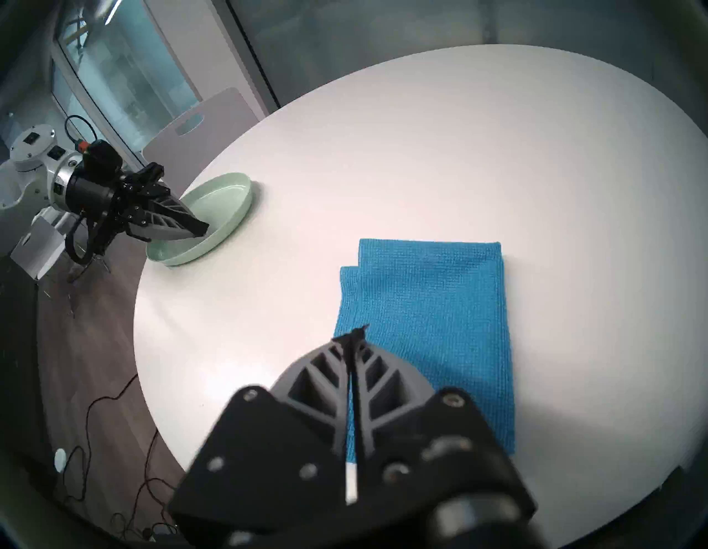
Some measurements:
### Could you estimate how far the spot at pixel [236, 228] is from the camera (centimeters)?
approximately 35.2 cm

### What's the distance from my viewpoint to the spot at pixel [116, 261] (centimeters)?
approximately 222.2 cm

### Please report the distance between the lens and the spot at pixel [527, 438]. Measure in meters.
approximately 0.128 m

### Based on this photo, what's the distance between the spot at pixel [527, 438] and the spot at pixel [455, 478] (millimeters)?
approximately 121 mm

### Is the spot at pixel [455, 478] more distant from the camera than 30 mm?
yes

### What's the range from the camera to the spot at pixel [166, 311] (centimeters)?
approximately 29.3 cm

